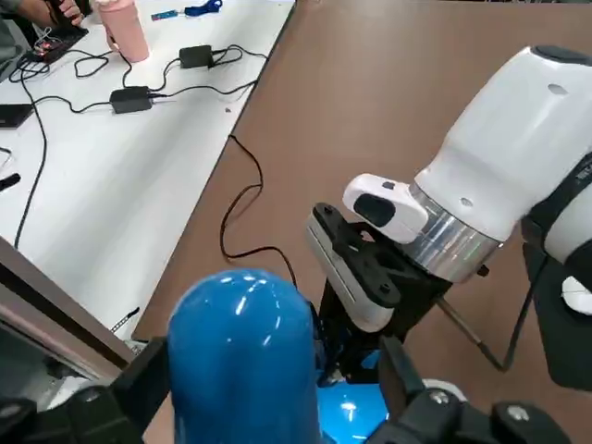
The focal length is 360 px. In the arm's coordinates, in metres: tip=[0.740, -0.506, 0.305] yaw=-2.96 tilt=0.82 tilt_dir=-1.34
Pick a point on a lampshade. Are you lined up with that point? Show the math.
Lampshade: pixel (242, 357)
Going straight down, the gripper lands at: (278, 343)
Gap right in the image ≈ -0.005 m
Gap up in the image ≈ -0.021 m
Image right, in the arm's axes = (cos(yaw), sin(yaw)) = (cos(-2.96), sin(-2.96)) = (-0.984, -0.181)
Image up, in the arm's axes = (-sin(yaw), cos(yaw)) = (0.181, -0.984)
Move = gap right * image right + gap up * image up = -0.005 * (-0.984, -0.181) + (-0.021) * (0.181, -0.984) = (0.001, 0.022) m
Goal = tip + move = (0.740, -0.506) + (0.001, 0.022) = (0.741, -0.484) m
Distance to move = sqrt(0.001^2 + 0.022^2) = 0.022 m
Lined up (within 0.02 m)? 0.022 >= 0.02, so no
